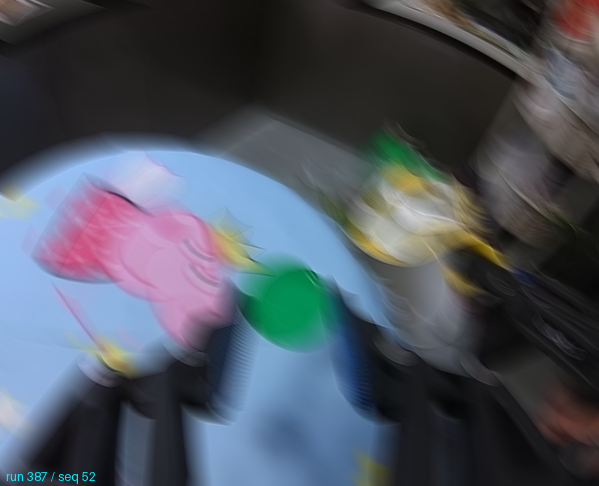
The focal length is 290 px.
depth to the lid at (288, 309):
4.9 in
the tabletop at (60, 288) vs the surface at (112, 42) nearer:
The tabletop at (60, 288)
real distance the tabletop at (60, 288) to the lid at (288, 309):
9.3 in
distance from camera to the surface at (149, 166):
12.5 in
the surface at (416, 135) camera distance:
45.7 in
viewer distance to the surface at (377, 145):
51.3 in
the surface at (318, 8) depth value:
37.5 in
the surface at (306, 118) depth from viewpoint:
55.0 in
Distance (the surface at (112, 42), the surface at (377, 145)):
46.3 in
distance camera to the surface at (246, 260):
10.6 in
